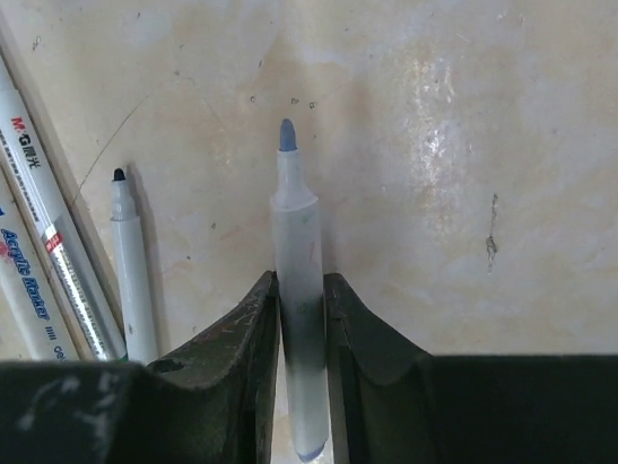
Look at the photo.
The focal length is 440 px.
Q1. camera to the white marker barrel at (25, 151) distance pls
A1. approx. 13.4 centimeters

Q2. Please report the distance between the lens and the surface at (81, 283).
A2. approx. 14.7 centimeters

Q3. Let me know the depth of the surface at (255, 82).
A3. approx. 13.3 centimeters

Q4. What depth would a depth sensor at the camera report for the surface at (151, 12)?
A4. approx. 12.8 centimeters

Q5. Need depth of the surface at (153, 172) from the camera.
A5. approx. 14.2 centimeters

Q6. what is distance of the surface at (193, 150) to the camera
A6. approx. 13.9 centimeters

